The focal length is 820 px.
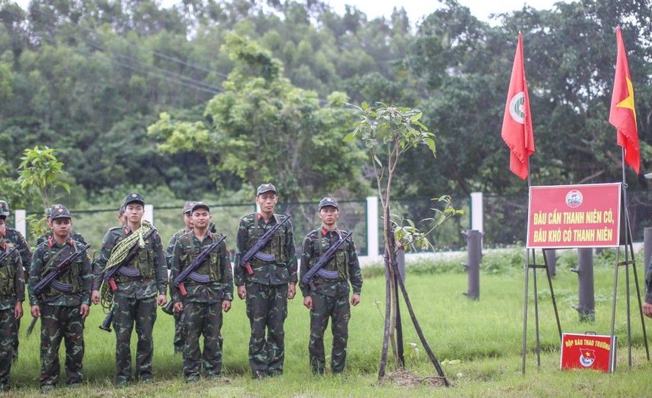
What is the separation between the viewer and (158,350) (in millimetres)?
9557

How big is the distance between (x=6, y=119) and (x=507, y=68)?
19300 millimetres

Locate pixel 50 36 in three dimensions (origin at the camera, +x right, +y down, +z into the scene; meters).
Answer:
(-12.57, -7.40, 36.80)

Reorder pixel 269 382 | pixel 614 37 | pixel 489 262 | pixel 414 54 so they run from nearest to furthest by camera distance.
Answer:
pixel 269 382 → pixel 489 262 → pixel 614 37 → pixel 414 54

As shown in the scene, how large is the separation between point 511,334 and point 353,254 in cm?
243

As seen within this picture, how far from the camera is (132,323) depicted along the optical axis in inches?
337

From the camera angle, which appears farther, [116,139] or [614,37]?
[116,139]

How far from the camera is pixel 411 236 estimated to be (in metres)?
8.24

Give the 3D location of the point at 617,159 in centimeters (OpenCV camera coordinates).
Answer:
(733, -100, 2072)

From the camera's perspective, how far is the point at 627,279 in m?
7.83

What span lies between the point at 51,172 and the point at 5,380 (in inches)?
115

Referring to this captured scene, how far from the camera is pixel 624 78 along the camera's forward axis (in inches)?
325

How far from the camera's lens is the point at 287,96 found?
930 inches

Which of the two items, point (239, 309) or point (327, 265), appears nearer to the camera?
point (327, 265)

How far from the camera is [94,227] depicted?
1703 cm

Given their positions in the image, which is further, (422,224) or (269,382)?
(422,224)

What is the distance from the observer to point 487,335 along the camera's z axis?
9865mm

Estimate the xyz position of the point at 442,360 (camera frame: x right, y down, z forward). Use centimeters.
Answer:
(129, 178, 910)

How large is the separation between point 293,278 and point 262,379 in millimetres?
1118

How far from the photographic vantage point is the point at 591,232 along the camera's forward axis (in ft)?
25.6

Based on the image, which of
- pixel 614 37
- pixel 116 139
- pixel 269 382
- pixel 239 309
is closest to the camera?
pixel 269 382

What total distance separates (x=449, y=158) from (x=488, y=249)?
19.3ft

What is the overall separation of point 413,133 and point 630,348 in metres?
2.94
